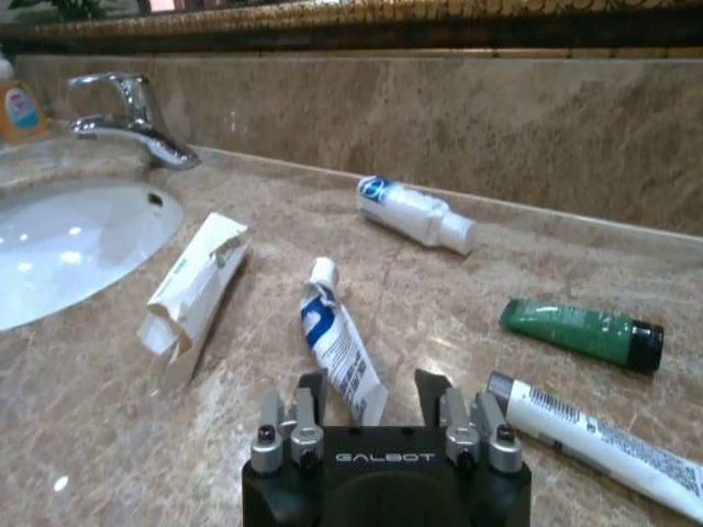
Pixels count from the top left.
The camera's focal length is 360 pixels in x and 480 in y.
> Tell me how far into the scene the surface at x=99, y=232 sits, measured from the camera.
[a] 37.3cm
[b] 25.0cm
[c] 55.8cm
c
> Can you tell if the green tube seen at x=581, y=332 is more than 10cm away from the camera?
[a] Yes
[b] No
a
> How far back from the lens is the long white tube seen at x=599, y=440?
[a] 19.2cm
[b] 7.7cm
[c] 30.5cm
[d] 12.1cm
a
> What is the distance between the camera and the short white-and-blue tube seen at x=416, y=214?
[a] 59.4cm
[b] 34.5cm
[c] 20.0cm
b
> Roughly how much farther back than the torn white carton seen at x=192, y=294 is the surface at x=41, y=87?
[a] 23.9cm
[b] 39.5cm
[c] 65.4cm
c
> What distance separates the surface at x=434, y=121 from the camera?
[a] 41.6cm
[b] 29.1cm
a
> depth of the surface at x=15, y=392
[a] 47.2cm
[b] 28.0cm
b
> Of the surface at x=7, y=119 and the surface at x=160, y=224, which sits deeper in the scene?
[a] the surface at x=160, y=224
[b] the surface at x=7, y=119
b
